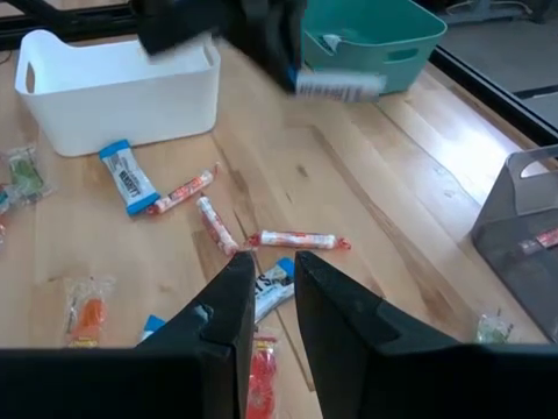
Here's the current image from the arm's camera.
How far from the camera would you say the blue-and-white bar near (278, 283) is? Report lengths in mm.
Around 291 mm.

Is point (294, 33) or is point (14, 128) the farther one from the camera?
Point (14, 128).

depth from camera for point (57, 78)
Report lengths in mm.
Around 423 mm.

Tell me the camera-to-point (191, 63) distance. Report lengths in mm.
Around 464 mm.

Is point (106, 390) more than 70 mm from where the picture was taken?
No.

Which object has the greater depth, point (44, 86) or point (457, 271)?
Point (44, 86).

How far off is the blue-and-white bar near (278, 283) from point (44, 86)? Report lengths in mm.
Around 344 mm.

